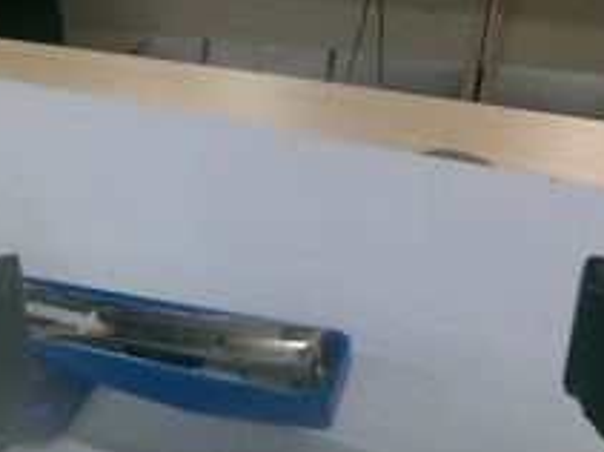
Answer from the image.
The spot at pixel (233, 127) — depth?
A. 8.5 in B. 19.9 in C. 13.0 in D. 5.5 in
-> C.
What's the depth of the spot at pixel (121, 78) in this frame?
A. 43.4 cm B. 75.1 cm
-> A.
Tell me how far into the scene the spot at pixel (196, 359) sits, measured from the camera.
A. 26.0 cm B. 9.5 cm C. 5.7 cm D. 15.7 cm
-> D.
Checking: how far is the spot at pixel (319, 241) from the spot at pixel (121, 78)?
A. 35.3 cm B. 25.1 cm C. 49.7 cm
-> B.
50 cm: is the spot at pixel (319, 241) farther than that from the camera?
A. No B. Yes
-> A.
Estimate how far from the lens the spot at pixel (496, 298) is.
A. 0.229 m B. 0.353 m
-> A.
